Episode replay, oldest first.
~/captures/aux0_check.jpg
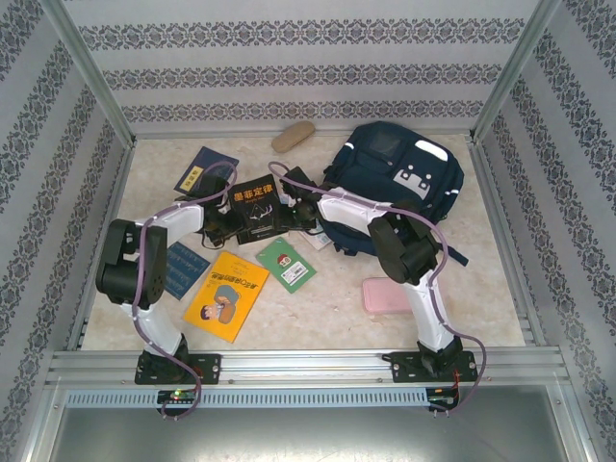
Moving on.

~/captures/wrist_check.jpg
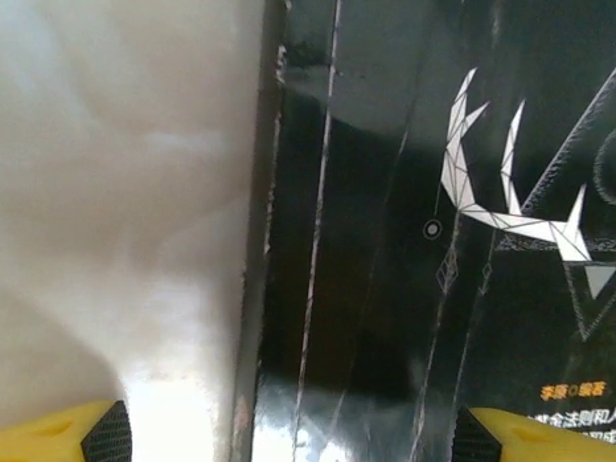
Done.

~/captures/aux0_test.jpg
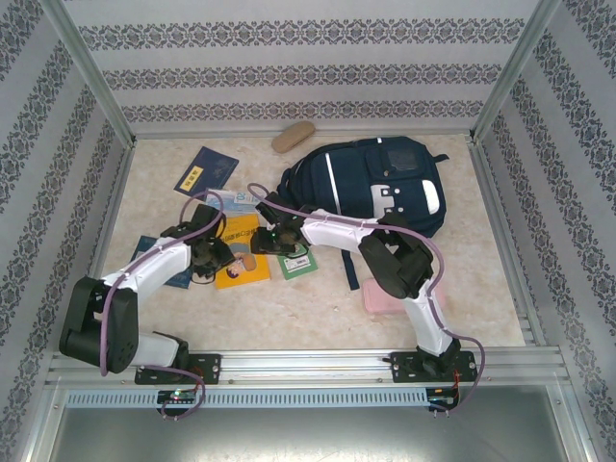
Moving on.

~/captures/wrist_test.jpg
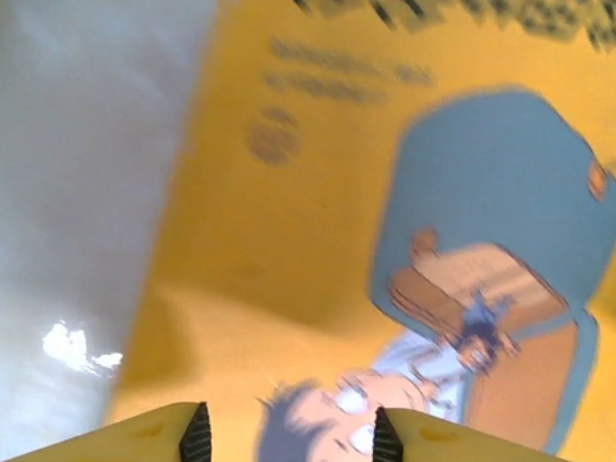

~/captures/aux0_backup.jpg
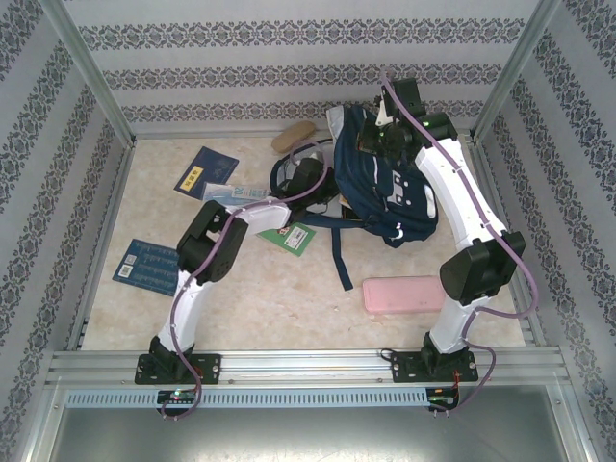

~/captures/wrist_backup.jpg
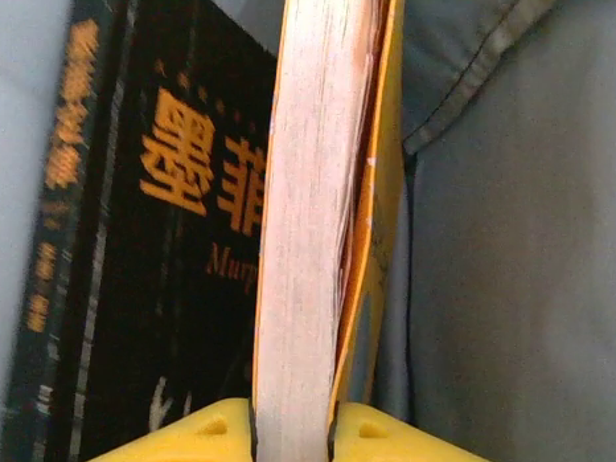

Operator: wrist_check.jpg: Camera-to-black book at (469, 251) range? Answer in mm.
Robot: 99 mm.
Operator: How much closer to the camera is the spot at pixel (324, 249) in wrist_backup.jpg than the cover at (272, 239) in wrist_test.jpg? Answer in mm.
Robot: 32 mm.
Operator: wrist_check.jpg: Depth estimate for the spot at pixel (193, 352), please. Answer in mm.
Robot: 97 mm.
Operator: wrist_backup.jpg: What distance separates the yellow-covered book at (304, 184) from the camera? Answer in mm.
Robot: 81 mm.
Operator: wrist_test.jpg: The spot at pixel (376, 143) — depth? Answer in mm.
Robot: 112 mm.
